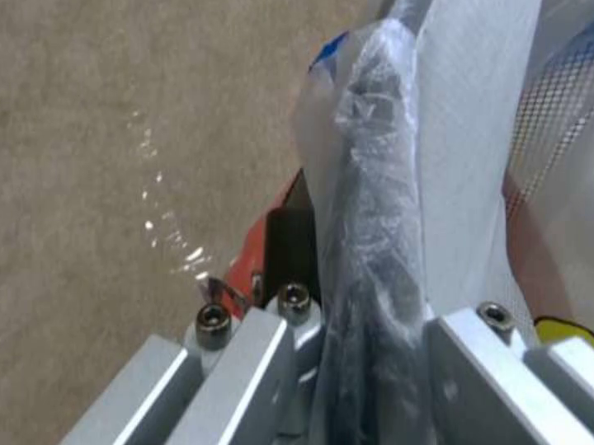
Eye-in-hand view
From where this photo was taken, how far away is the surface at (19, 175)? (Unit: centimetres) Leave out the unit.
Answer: 44.1
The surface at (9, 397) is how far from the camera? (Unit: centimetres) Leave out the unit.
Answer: 36.5
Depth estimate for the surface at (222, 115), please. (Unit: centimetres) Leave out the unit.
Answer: 54.3
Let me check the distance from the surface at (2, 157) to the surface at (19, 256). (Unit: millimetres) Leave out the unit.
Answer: 98
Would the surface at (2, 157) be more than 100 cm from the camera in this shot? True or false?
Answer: false
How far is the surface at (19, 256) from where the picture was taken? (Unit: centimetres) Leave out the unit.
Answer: 41.0
